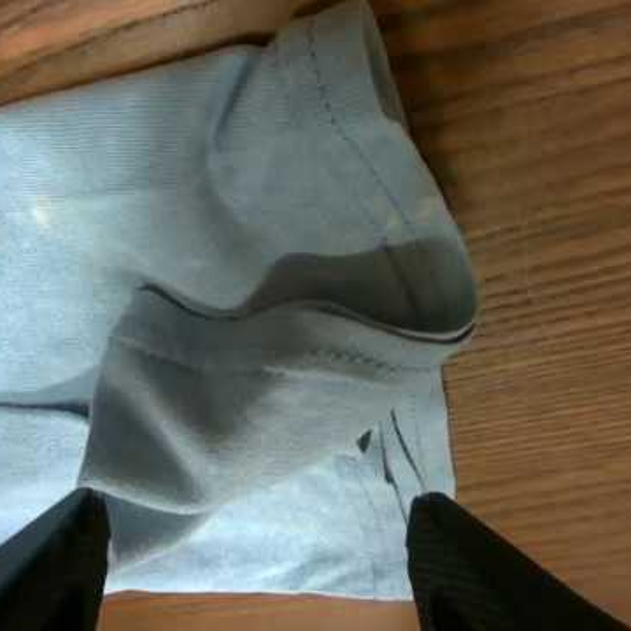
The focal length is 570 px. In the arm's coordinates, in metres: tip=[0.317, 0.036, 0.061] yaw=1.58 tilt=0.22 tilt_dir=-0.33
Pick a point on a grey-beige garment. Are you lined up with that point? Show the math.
Grey-beige garment: at (123, 297)
Spot straight below the gripper: (270, 350)
Error right in the picture ≈ -0.041 m
Error up in the picture ≈ -0.003 m
Picture right, in the arm's axes = (cos(yaw), sin(yaw)) = (cos(1.58), sin(1.58)) = (-0.009, 1.000)
Picture up, in the arm's axes = (-sin(yaw), cos(yaw)) = (-1.000, -0.009)
Move = error right * picture right + error up * picture up = -0.041 * (-0.009, 1.000) + (-0.003) * (-1.000, -0.009) = (0.003, -0.041) m
Goal = tip + move = (0.317, 0.036) + (0.003, -0.041) = (0.320, -0.005) m
Length of the move = sqrt(0.003^2 + (-0.041)^2) = 0.041 m
Lined up (within 0.02 m)? 0.041 >= 0.02, so no
